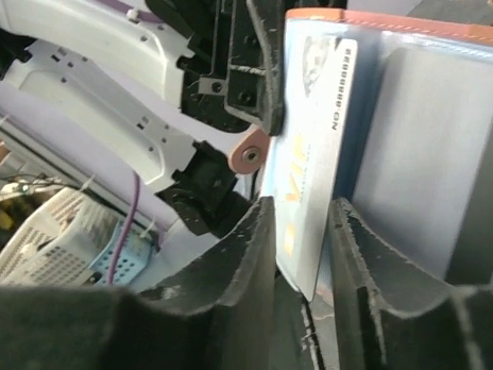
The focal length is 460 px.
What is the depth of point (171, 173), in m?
0.500
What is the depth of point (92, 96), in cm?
46.3
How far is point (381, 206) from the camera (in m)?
0.148
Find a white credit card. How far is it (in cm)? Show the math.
Location: (320, 55)
Edge pixels: (282, 275), (324, 36)
Size in the image = √((324 − 282)² + (275 − 36)²) = 243 px
True size ≈ 9.0 cm
Depth = focal length × true size / size in the image = 460 × 9.0 / 243 = 17.0 cm
